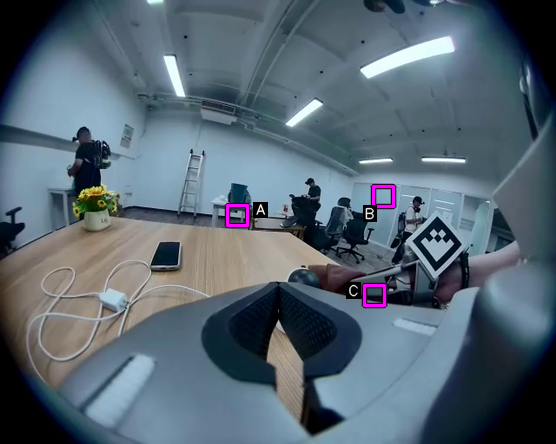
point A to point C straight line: 4.13 metres.
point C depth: 0.15 metres.
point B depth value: 4.35 metres.
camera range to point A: 4.03 metres.
